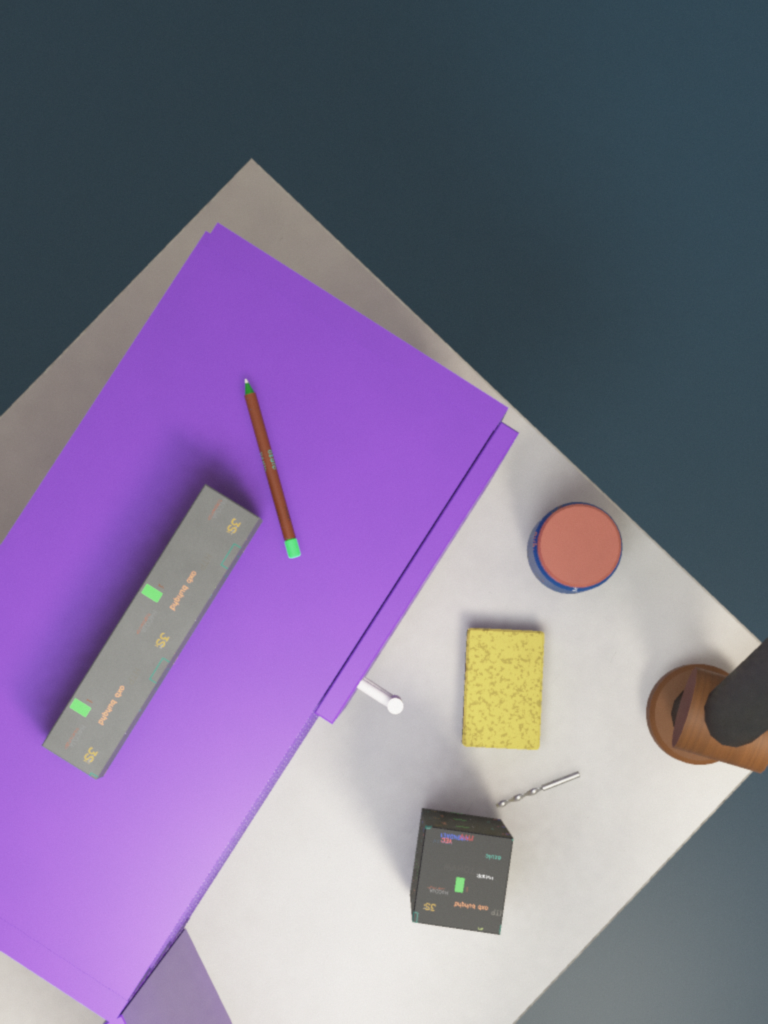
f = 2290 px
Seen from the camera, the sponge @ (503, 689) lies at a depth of 6.2 ft.
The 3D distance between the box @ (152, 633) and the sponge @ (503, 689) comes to 1.8 ft.
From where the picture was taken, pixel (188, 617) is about 4.7 ft away.
